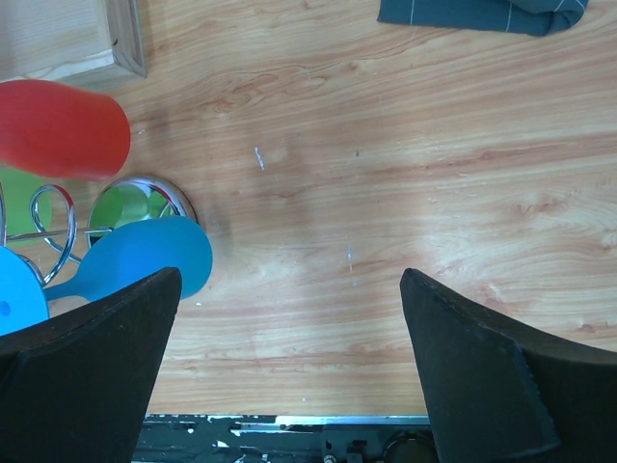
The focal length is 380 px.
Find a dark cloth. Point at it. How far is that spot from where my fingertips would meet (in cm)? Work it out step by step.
Where the fingertips would meet: pixel (289, 278), depth ≈ 14.9 cm
Dark cloth: pixel (523, 16), depth ≈ 33.2 cm
Ahead = object depth - fingertip depth = 33.2 - 14.9 = 18.3 cm
Right of the fingertips ≈ 20.2 cm
Down from the fingertips ≈ -20.9 cm
Total distance = √(ahead² + right² + down²) = √(18.3² + 20.2² + (-20.9)²) = 34.3 cm
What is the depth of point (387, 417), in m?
0.401
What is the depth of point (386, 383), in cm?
39.8
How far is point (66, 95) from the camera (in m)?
0.293
